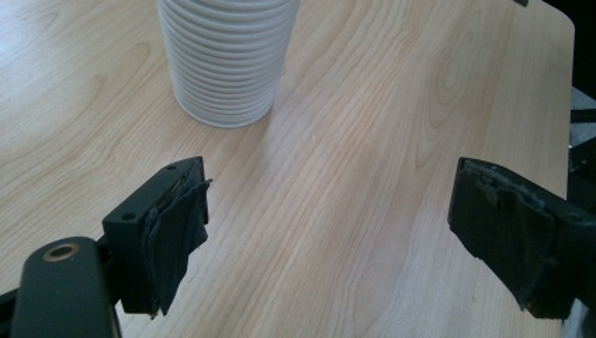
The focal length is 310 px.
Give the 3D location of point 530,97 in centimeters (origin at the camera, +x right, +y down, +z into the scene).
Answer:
(23.3, -7.2, 30.3)

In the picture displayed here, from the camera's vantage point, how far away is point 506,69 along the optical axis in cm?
31.4

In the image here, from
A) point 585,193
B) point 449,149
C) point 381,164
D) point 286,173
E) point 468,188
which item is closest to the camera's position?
point 468,188

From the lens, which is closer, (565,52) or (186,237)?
(186,237)

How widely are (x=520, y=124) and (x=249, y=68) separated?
262mm

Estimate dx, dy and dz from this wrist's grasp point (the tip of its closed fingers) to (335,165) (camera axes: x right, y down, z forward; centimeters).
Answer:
(1.7, -1.0, 10.3)

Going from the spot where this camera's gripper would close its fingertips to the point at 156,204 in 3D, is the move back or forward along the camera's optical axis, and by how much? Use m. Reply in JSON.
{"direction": "back", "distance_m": 0.044}

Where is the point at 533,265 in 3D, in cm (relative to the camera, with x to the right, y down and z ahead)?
(4.4, 1.8, 5.6)

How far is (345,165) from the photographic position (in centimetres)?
21.8

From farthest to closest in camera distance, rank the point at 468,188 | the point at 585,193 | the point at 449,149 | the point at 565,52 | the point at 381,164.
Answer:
the point at 565,52
the point at 585,193
the point at 449,149
the point at 381,164
the point at 468,188

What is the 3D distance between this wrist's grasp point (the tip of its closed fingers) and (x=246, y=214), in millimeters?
86

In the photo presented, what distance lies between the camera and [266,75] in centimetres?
17.9

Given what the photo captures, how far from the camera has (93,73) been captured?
20.5cm

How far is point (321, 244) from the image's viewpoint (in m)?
0.189

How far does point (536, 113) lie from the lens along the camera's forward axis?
0.294 m

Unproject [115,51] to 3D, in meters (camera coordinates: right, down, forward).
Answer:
(-0.130, -0.084, 0.216)

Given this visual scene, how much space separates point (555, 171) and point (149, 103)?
13.19 inches

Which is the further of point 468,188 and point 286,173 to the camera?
point 286,173

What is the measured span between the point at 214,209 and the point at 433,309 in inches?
5.81

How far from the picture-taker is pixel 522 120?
285 mm

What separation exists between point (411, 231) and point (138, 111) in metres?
0.199

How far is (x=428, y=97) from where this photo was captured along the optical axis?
0.880ft

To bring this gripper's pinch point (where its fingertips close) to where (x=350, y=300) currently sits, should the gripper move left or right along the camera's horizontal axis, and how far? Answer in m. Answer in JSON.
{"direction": "right", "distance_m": 0.021}

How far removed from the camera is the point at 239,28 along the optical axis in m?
0.139

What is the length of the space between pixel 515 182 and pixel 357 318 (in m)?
0.140

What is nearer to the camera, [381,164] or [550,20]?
[381,164]
